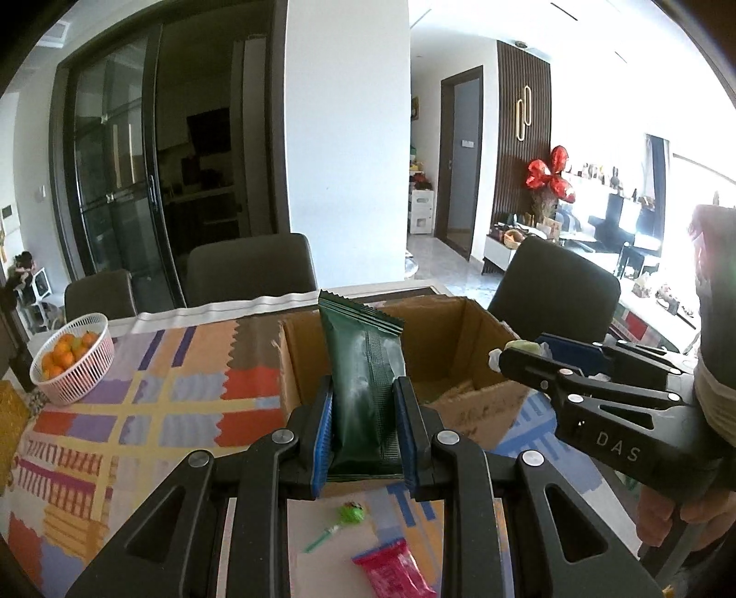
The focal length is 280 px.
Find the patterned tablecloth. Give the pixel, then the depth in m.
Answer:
[161, 405], 0.356 m

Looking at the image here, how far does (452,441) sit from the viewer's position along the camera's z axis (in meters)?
0.07

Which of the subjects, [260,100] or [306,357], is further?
[260,100]

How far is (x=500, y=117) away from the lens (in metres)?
1.79

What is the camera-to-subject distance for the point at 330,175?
1217 mm

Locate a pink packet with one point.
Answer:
(391,571)

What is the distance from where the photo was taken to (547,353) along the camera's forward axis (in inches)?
6.10

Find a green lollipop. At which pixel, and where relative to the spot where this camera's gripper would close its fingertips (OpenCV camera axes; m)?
(345, 518), offset (-0.019, 0.174, 0.102)

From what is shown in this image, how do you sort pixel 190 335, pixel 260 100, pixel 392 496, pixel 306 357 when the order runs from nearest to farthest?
pixel 392 496
pixel 306 357
pixel 190 335
pixel 260 100

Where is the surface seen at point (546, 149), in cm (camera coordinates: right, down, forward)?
(174.2, -156.4, 196.4)

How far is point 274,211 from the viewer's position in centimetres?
129.2

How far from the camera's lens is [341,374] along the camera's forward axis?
0.380 ft

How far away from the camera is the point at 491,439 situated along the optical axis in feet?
0.90

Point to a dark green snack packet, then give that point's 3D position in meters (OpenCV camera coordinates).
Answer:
[364,368], at (0.000, 0.024, 0.122)

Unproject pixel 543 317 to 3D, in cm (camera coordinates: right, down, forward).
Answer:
(50.5, 1.4, 68.6)

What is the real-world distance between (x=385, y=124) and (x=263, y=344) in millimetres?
1178

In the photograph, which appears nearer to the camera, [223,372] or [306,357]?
[306,357]

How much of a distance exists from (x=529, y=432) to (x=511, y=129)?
256.7 centimetres

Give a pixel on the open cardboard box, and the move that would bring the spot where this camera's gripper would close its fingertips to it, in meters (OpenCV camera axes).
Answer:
(460, 336), offset (0.130, -0.003, 0.236)

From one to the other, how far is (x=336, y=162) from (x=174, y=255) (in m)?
1.07

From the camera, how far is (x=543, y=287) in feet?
2.26

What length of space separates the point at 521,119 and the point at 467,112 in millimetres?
1013
